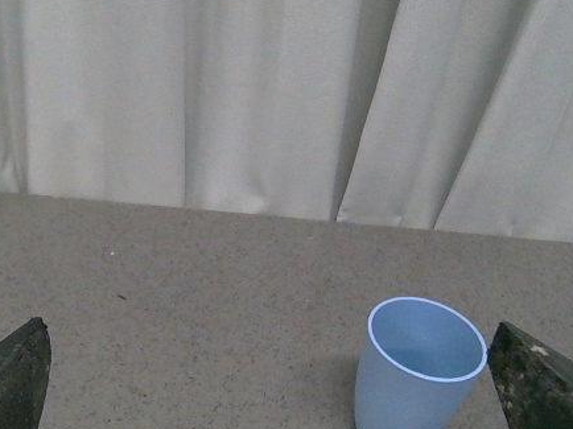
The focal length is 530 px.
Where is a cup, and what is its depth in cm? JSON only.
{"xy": [424, 355], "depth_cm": 40.3}
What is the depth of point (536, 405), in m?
0.085
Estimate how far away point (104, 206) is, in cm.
66.9
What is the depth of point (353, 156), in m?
0.644
